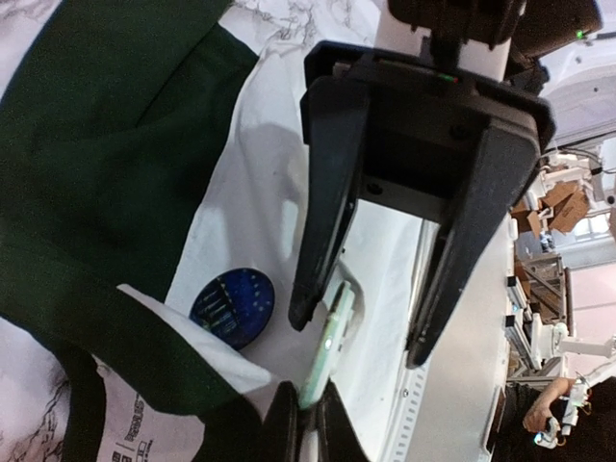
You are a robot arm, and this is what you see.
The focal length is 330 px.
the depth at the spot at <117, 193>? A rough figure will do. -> approx. 15 centimetres
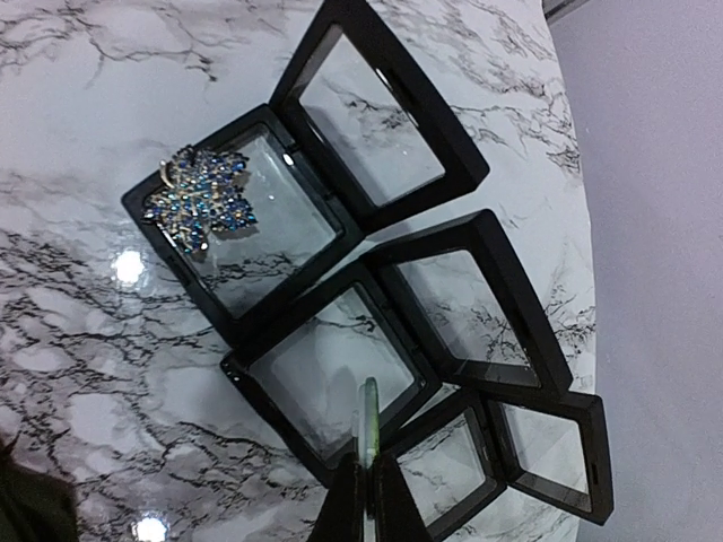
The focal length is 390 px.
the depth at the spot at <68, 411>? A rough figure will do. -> approx. 11 centimetres
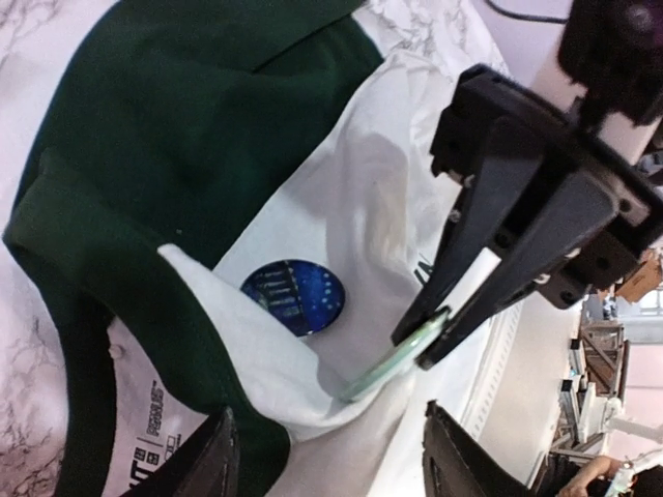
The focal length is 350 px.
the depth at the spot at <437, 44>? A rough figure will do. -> approx. 34 centimetres
